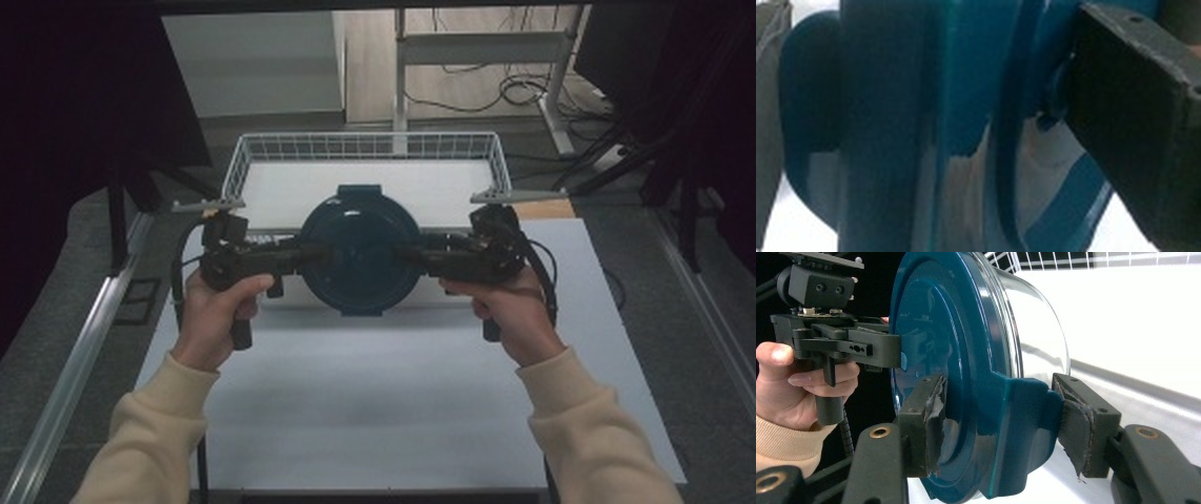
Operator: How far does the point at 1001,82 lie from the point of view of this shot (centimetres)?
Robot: 9.9
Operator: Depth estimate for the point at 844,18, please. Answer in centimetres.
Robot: 8.6
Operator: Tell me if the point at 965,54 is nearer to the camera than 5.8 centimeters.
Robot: No.
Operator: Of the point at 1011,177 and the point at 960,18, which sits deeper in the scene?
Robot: point at 1011,177
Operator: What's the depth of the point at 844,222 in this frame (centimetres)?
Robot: 10.1
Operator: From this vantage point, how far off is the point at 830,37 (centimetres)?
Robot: 9.2
